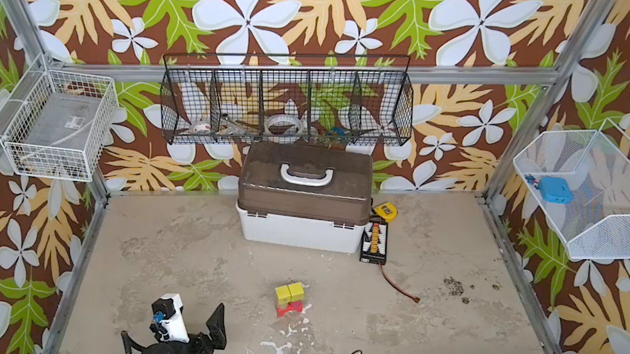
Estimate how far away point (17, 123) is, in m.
0.807
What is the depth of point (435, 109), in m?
1.047
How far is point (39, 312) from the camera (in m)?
0.953
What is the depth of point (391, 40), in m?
0.901
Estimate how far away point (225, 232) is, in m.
1.139
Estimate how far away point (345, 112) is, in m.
1.017
